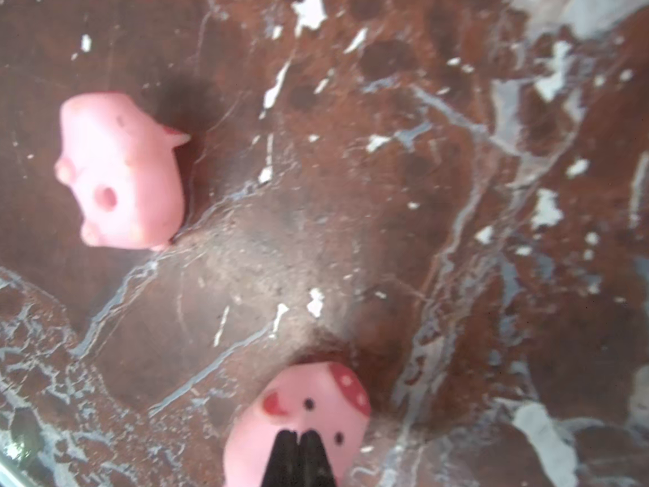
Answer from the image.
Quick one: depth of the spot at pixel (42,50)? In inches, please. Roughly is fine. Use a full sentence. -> Along the camera's viewing axis, the spot at pixel (42,50) is 5 inches out.
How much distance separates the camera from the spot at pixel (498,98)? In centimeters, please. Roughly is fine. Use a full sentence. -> The range from the camera to the spot at pixel (498,98) is 10 centimeters.
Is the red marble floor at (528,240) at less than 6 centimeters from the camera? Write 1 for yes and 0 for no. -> 0
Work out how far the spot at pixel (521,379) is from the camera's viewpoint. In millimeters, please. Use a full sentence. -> The spot at pixel (521,379) appears at a camera distance of 112 millimeters.
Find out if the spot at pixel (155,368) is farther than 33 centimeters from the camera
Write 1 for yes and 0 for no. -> 0
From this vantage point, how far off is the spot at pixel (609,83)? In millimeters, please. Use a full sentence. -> From the viewpoint of this photo, the spot at pixel (609,83) is 96 millimeters away.
